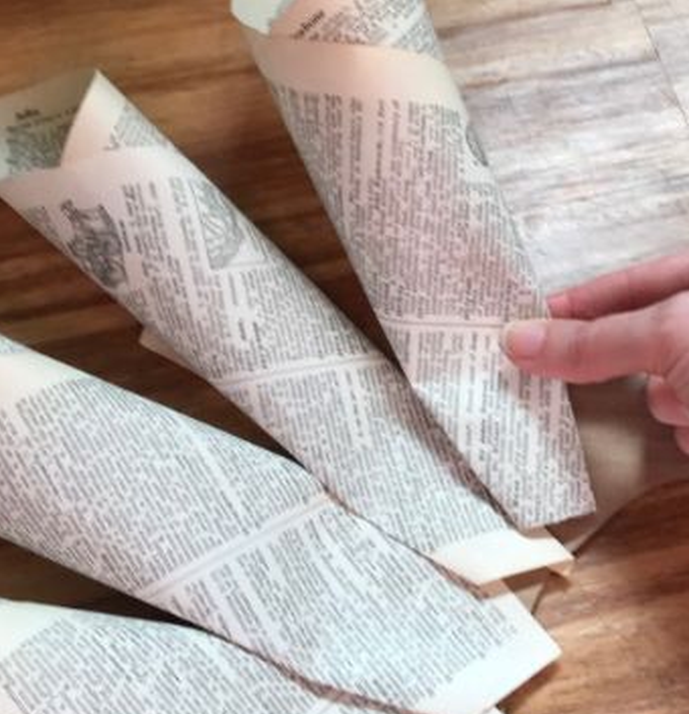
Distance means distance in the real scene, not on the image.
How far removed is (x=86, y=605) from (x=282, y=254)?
0.20 metres

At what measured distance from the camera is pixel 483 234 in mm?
680

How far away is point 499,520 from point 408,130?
0.20 meters

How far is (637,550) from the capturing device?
691 millimetres

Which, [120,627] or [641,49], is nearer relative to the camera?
[120,627]

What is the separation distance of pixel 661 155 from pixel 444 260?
162mm

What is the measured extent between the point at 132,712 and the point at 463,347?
24 centimetres

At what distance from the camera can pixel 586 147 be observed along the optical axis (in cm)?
76

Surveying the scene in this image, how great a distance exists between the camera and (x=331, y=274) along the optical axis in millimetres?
736

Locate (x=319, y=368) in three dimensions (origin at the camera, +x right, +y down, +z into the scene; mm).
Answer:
(-13, 6, 685)

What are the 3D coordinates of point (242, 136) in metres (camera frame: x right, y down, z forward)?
(-0.06, -0.12, 0.75)

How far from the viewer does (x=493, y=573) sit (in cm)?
67

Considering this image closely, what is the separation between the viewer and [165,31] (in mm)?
769

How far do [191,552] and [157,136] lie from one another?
21 cm

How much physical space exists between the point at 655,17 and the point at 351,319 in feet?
0.83

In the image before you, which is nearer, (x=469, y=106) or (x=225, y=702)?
(x=225, y=702)

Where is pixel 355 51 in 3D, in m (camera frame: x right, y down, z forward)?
(0.01, -0.14, 0.65)

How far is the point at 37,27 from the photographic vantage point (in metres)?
0.77

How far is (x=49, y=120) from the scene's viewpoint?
2.42 ft

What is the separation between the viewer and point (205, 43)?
30.2 inches
